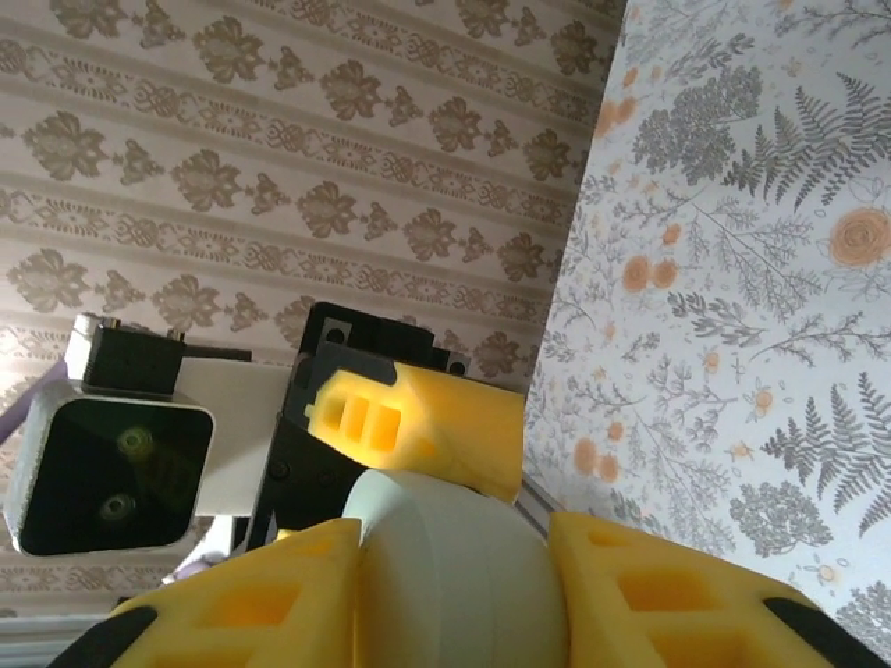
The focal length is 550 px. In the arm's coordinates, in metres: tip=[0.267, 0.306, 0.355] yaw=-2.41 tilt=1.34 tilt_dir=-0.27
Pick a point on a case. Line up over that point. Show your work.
Case: at (446, 571)
Going straight down, the gripper lands at: (456, 540)
Gap right in the image ≈ 0.019 m
Gap up in the image ≈ -0.007 m
Image right, in the arm's axes = (cos(yaw), sin(yaw)) = (cos(-2.41), sin(-2.41)) = (-0.744, -0.668)
Image up, in the arm's axes = (-sin(yaw), cos(yaw)) = (0.668, -0.744)
Move = gap right × image right + gap up × image up = 0.019 × (-0.744, -0.668) + (-0.007) × (0.668, -0.744) = (-0.019, -0.007) m
Target = tip + move = (0.267, 0.306) + (-0.019, -0.007) = (0.248, 0.299) m
Distance to move = √((-0.019)² + (-0.007)²) = 0.02025 m
Lined up before moving (within 0.02 m)? 0.02025 ≥ 0.02, so no
